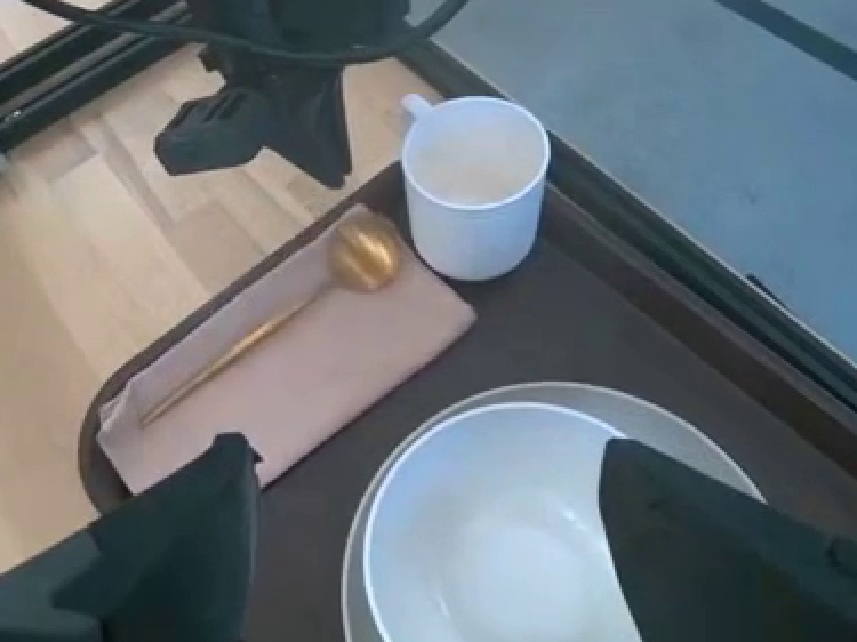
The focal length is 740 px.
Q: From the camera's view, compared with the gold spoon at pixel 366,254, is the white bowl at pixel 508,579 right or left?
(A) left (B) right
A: B
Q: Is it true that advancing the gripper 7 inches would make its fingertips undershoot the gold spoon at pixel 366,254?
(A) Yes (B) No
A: A
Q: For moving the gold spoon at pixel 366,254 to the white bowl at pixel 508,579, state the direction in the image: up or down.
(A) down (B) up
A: A
